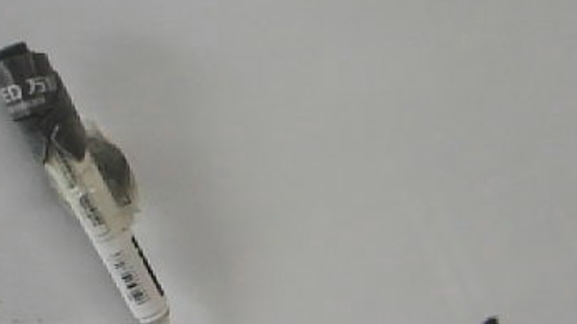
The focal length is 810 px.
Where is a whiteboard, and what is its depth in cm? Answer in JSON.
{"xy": [426, 105], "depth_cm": 34.5}
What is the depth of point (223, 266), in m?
0.345
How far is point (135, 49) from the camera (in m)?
0.311
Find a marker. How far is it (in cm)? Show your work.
Position in the image: (88, 171)
Edge pixels: (10, 45), (164, 292)
Span in pixels = √((164 − 10)² + (292 − 45)²) = 291 px
Actual span ≈ 10.8 cm
Distance = focal length × actual span ÷ span in pixels = 810 × 10.8 ÷ 291 = 30.1 cm
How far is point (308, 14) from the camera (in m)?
0.322
